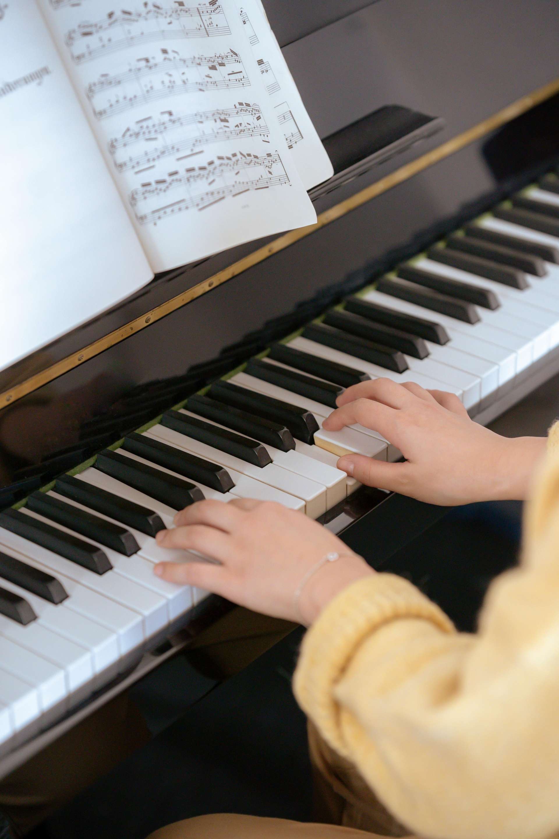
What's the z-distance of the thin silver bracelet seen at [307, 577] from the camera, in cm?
approx. 79.7 centimetres
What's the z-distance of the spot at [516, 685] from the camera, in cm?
approx. 64.3 centimetres
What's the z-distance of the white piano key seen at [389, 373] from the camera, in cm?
approx. 106.6 centimetres
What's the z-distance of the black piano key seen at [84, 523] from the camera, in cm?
approx. 90.4 centimetres
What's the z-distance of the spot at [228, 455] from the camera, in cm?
approx. 97.5 centimetres
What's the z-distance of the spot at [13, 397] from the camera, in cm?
approx. 91.4 centimetres
